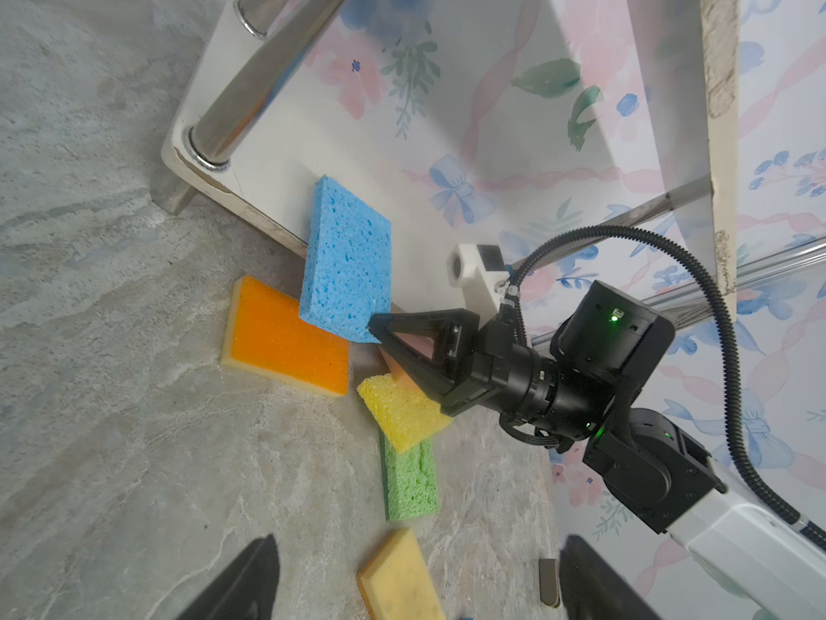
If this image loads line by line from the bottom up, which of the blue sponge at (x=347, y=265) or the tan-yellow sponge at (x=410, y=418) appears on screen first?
the tan-yellow sponge
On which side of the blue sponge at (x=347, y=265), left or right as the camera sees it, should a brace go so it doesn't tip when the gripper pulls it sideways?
right
